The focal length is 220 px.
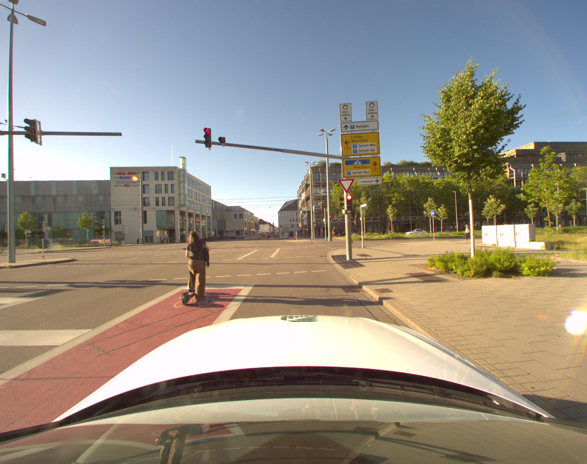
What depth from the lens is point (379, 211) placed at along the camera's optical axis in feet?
220

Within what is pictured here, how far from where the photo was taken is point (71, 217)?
60.3m

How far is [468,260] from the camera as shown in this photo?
618cm

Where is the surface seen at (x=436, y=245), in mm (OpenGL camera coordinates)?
(11065, -1045, -17071)

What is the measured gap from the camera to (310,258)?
1245 centimetres

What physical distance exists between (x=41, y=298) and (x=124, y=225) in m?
68.4

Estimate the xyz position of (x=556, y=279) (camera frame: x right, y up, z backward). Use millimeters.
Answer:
(6338, -1135, -5277)

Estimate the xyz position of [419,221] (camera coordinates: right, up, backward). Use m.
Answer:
(38.68, 3.14, -67.71)

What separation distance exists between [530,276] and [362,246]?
13.0m

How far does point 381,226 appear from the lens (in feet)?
234

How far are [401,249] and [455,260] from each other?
9238mm

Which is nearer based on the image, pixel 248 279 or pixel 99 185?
pixel 248 279

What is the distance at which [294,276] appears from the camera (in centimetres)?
765

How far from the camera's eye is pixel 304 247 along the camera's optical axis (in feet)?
67.5

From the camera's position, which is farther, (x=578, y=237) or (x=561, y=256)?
(x=578, y=237)

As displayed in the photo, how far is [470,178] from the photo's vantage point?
7192 mm

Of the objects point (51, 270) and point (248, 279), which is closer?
point (248, 279)

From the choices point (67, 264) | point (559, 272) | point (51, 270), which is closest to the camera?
point (559, 272)

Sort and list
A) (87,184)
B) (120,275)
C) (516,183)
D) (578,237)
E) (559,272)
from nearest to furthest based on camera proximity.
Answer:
(559,272) → (120,275) → (578,237) → (87,184) → (516,183)

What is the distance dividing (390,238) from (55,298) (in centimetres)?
3037

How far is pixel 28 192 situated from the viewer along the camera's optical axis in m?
59.5

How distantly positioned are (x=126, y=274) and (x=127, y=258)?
7459 millimetres

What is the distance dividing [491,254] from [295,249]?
1371 centimetres
